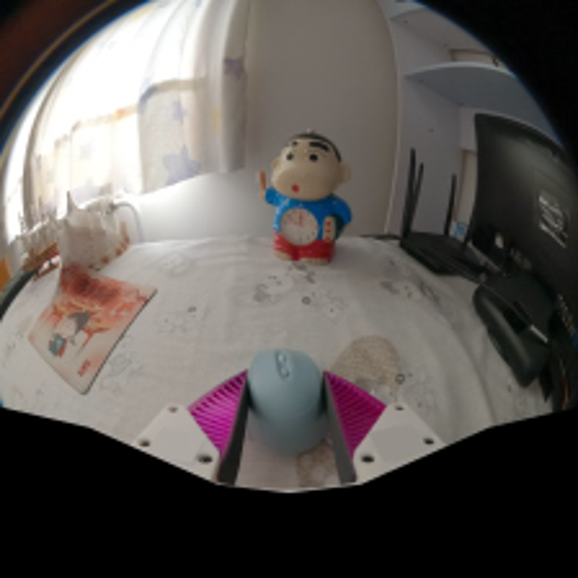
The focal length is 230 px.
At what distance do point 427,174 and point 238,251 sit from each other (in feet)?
2.05

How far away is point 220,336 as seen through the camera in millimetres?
240

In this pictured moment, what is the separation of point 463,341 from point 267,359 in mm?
272

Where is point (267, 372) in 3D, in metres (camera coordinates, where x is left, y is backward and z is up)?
(0.013, -0.129, -0.051)

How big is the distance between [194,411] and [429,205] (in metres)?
0.80

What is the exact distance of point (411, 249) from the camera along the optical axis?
0.42m

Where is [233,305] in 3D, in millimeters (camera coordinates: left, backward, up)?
(72, -285, -23)

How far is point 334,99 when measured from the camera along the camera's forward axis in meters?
0.46

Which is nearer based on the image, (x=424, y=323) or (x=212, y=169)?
(x=424, y=323)

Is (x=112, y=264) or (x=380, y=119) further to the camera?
(x=380, y=119)

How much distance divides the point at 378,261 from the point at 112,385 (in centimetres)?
45.1

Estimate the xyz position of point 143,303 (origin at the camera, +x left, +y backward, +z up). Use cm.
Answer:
(21.1, -27.6, -2.2)

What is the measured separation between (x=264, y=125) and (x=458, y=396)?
28.20 inches

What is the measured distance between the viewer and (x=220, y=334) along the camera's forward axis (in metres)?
0.24

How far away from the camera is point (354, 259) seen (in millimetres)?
401

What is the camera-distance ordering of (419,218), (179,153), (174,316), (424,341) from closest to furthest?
(424,341), (174,316), (179,153), (419,218)

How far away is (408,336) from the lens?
0.808 ft

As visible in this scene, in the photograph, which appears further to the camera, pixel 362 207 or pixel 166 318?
pixel 362 207

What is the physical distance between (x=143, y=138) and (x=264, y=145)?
1.140 ft

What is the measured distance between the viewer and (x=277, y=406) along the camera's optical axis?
115 mm

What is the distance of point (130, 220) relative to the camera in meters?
0.58

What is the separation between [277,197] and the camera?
1.200 feet

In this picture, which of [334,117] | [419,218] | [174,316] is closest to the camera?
[174,316]
